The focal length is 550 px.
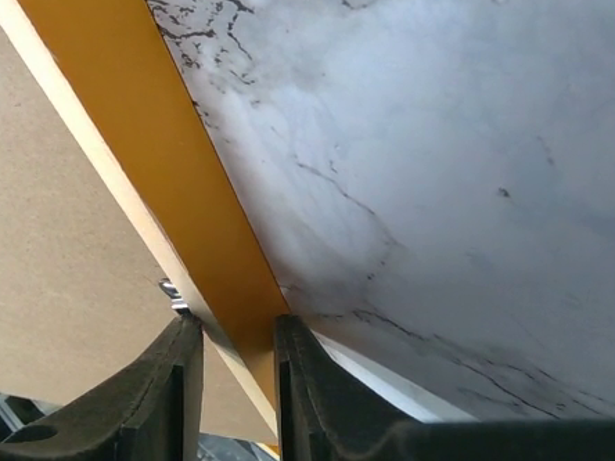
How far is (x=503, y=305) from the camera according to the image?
8.7 centimetres

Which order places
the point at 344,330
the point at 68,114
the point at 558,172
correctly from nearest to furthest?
1. the point at 558,172
2. the point at 68,114
3. the point at 344,330

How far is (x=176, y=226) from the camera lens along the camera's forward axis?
0.370 feet

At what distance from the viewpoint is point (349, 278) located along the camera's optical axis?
4.52 inches

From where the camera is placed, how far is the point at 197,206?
11.5 cm

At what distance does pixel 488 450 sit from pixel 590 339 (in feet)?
0.179

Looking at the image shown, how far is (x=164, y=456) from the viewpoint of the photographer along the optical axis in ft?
0.269

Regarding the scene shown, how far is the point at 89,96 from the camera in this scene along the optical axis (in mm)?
89

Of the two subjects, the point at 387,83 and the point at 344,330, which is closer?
the point at 387,83

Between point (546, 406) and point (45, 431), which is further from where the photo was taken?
point (546, 406)

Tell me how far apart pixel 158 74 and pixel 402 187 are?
49 millimetres

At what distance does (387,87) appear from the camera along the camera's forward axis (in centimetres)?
7.1

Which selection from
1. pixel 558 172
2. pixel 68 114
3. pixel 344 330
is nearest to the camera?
pixel 558 172

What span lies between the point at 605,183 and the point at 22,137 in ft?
0.399

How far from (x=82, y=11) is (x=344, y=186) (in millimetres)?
50

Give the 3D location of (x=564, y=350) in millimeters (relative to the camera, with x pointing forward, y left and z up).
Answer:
(85, -39, -18)

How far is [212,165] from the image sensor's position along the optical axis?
0.374ft

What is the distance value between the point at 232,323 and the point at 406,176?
7.2 cm

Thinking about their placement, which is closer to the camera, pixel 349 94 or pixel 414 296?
pixel 349 94

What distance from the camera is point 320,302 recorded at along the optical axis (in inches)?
5.27

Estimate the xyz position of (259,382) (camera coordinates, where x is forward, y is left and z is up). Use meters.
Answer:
(0.155, 0.014, -0.044)

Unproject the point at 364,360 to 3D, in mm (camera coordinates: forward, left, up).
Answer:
(141, -15, -34)

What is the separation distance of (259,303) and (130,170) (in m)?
0.055
